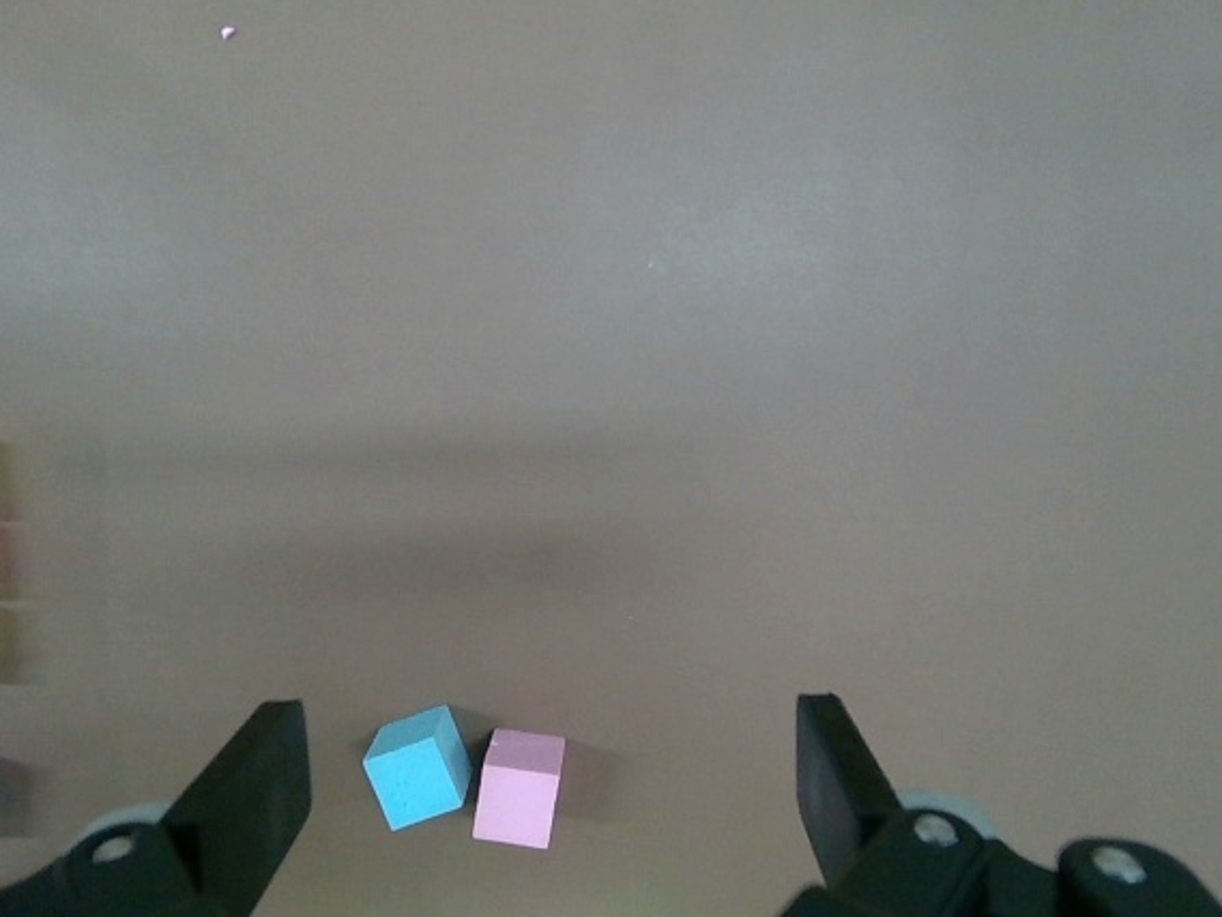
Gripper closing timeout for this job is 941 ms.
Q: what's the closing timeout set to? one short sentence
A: The gripper closing timeout is 941 ms.
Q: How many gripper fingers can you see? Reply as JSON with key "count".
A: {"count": 2}
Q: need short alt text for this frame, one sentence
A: A blue cube and a pink cube sit side by side near a robot's black gripper.
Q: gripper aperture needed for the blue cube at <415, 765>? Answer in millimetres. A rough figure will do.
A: For the blue cube at <415, 765>, the width is 77 mm.
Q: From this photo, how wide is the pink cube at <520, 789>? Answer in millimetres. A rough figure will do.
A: Measured across, the pink cube at <520, 789> comes to 59 mm.
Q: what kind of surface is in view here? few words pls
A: Plain, smooth grey-brown surface
